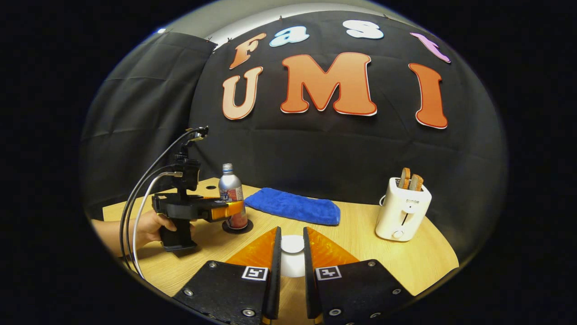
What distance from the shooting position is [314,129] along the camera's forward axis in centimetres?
52.5

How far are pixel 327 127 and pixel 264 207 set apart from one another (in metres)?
0.393

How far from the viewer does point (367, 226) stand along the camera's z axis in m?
0.364

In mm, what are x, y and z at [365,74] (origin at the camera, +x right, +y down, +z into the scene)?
(273, -358, 373)

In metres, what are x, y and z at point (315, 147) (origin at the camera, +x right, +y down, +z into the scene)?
(0.101, -0.066, 0.539)

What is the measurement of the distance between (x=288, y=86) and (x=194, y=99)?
839 mm

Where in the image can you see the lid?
[292, 244]

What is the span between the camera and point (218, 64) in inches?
28.80

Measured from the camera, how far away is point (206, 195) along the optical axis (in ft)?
1.862

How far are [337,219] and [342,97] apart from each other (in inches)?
18.26

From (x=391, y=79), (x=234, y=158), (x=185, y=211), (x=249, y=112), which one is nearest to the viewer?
(x=185, y=211)

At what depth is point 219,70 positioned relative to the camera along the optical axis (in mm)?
728

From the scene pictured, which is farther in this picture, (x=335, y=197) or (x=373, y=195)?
(x=335, y=197)

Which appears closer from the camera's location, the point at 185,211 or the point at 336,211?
the point at 185,211

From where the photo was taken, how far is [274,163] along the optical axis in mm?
633

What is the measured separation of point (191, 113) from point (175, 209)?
1057 mm

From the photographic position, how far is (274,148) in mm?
617

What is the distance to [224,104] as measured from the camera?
72.1 centimetres
